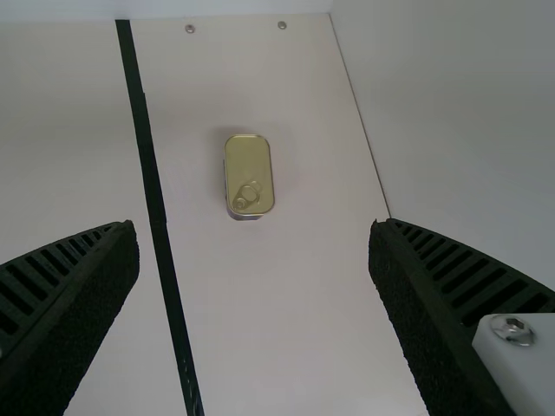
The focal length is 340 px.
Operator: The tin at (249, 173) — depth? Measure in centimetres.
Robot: The tin at (249, 173) sits about 41cm away.
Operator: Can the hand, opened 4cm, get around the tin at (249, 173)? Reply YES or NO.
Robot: NO.
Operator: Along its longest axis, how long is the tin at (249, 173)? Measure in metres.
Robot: around 0.10m
